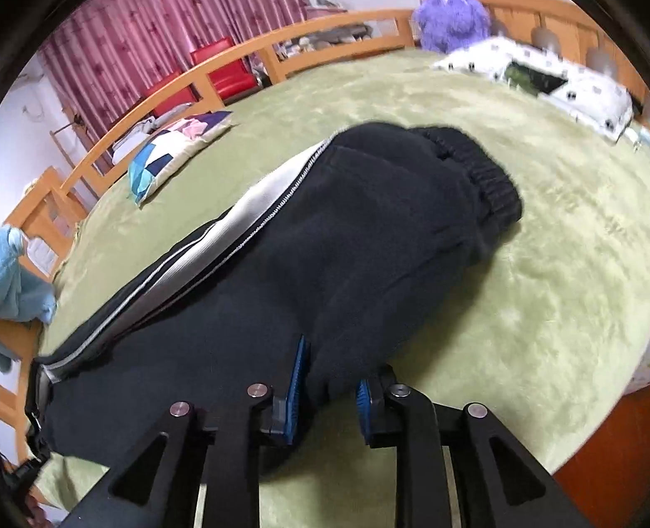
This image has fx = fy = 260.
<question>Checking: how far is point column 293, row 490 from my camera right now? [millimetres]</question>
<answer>approximately 118 millimetres</answer>
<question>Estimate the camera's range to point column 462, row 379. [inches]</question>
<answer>approximately 5.2 inches</answer>
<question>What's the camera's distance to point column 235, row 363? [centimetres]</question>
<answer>approximately 15.6 centimetres</answer>
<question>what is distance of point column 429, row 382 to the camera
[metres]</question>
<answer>approximately 0.139 metres</answer>
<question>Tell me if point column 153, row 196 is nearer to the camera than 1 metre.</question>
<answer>yes</answer>
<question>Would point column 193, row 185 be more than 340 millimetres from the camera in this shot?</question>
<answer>yes</answer>
